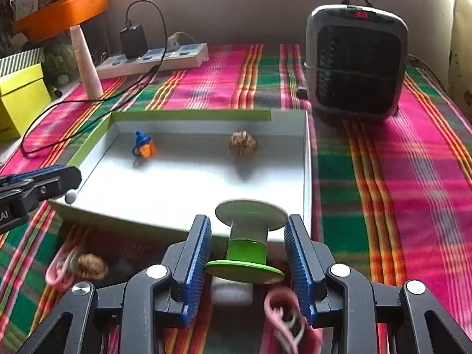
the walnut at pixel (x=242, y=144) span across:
0.028 m.
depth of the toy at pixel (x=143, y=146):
0.267 m.
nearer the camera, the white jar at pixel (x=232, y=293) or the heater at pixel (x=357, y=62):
The white jar.
